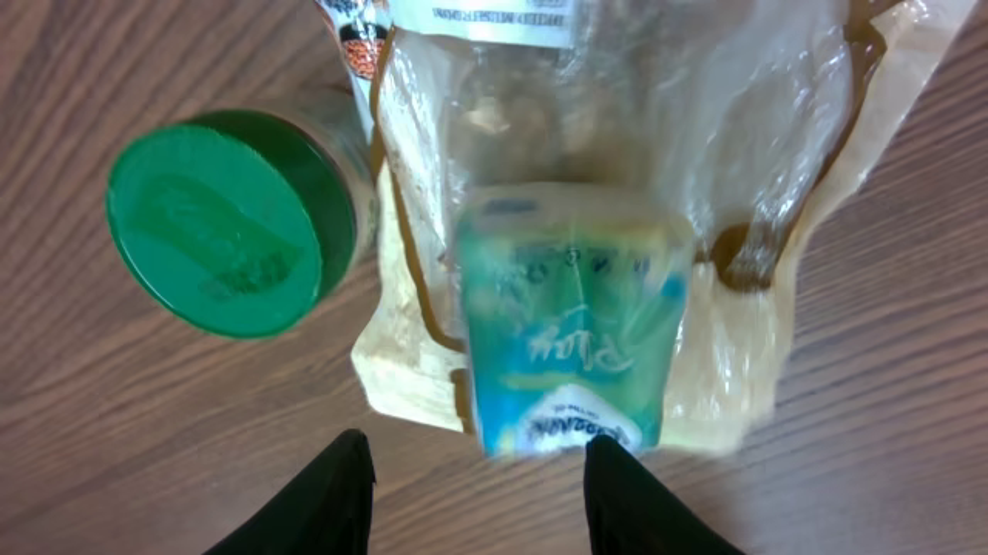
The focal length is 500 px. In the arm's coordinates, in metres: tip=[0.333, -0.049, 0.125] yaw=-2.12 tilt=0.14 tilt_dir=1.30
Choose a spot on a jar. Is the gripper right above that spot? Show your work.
Jar: pixel (241, 201)
Where the gripper would land: (532, 220)
Error right in the image ≈ -0.074 m
Error up in the image ≈ 0.031 m
Image right, in the arm's axes = (cos(yaw), sin(yaw)) = (cos(-2.12), sin(-2.12)) = (-0.522, -0.853)
Image up, in the arm's axes = (-sin(yaw), cos(yaw)) = (0.853, -0.522)
Move = error right × image right + error up × image up = -0.074 × (-0.522, -0.853) + 0.031 × (0.853, -0.522) = (0.065, 0.047) m
Goal = tip + move = (0.333, -0.049) + (0.065, 0.047) = (0.398, -0.002) m
Distance to move = √(0.065² + 0.047²) = 0.080 m
Lined up (within 0.02 m)? 0.080 ≥ 0.02, so no
